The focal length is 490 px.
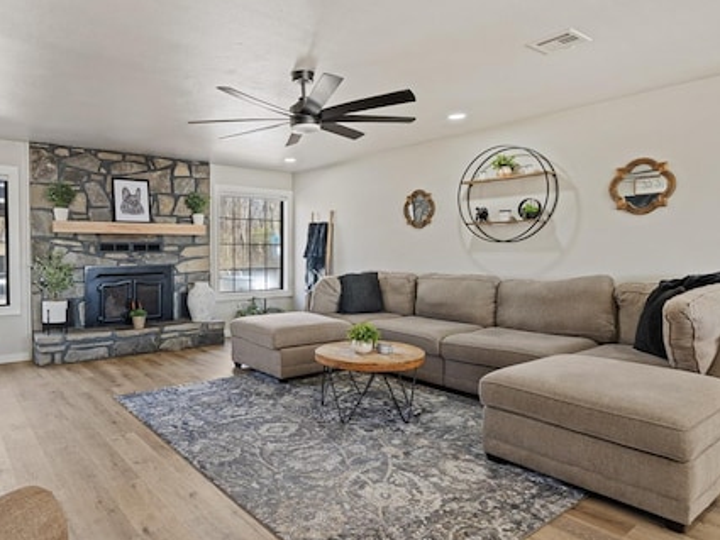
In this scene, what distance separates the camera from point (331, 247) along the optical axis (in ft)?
22.6

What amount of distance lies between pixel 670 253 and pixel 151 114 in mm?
4374

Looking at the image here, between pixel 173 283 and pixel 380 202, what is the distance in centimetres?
288

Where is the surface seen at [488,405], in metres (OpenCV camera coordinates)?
(0.71, 0.77, 2.92)

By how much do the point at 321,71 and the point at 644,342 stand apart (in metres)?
2.87

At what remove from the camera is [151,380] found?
4393 millimetres

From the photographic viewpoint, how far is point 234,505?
92.8 inches

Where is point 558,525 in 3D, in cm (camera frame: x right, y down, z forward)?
(87, 115, 235)

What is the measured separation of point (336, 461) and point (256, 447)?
0.52 m

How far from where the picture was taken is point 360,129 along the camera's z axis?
16.3ft

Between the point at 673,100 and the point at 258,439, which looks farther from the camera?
the point at 673,100

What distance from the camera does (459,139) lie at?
538cm

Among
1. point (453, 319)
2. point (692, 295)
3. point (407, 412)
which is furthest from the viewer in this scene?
point (453, 319)

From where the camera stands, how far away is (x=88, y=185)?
541cm

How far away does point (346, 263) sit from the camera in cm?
675

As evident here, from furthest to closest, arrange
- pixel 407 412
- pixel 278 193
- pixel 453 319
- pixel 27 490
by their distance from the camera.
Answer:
pixel 278 193 → pixel 453 319 → pixel 407 412 → pixel 27 490

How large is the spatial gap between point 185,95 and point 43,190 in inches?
105

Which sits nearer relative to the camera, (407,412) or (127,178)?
(407,412)

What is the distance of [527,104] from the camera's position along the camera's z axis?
14.1 ft

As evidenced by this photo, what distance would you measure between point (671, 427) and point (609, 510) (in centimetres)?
53

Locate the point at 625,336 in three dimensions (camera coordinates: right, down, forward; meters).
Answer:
(2.01, 0.51, 4.07)

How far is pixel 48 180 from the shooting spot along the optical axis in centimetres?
510

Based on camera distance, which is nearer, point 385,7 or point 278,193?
point 385,7
